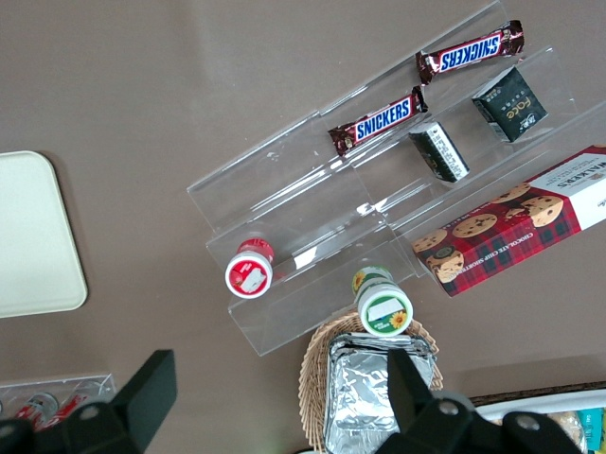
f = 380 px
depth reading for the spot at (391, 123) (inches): 19
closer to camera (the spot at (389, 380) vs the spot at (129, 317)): spot at (389, 380)
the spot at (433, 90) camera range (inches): 21
